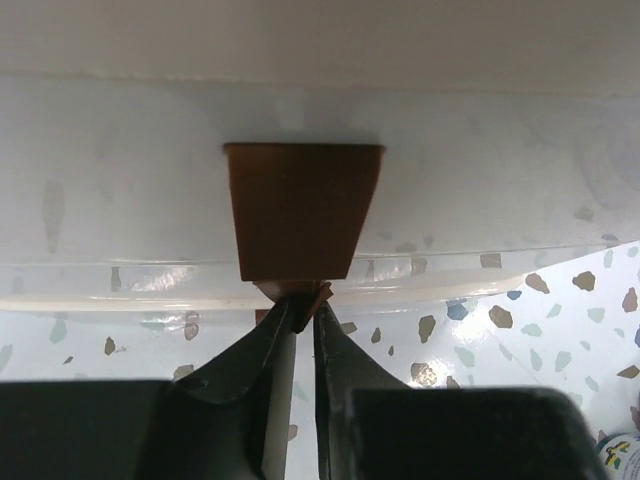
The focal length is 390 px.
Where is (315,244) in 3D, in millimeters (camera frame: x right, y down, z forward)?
(-2, 0, 73)

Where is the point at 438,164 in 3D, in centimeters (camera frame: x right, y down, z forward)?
(1.9, -1.4, 6.7)

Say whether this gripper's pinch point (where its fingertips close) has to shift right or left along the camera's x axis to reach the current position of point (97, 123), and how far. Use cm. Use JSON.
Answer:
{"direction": "left", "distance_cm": 2.2}

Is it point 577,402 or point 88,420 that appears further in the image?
point 577,402

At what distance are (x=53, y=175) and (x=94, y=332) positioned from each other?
0.208 meters

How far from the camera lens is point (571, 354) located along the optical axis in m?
0.275

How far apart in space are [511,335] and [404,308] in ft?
0.262

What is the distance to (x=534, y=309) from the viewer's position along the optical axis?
28.0 centimetres

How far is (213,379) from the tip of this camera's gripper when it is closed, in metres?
0.075

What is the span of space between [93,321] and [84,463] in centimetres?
24.3

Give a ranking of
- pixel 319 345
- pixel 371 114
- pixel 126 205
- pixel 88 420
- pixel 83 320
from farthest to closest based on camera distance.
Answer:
pixel 83 320
pixel 319 345
pixel 126 205
pixel 371 114
pixel 88 420

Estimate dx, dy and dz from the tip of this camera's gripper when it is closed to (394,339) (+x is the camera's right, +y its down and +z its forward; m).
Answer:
(0.054, 0.040, 0.112)

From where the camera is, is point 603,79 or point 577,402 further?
point 577,402

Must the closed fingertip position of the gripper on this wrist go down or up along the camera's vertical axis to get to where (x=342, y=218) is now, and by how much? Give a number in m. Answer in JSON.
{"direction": "up", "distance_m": 0.029}

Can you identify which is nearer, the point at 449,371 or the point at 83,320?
the point at 83,320

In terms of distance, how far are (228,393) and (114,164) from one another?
4.2 cm

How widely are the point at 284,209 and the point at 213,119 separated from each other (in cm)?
1.9

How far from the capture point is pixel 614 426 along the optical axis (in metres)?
0.265

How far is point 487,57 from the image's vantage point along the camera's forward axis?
1.77 inches

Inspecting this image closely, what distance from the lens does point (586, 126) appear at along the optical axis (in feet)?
0.197

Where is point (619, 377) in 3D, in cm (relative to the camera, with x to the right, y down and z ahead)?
(20.9, 9.6, 27.5)

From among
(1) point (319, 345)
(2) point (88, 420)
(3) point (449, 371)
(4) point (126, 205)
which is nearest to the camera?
(2) point (88, 420)

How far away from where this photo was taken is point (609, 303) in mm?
290

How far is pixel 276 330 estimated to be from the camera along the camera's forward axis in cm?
10.8

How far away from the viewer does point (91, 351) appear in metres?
0.232

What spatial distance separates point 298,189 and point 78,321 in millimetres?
233

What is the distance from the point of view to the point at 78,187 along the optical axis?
67mm
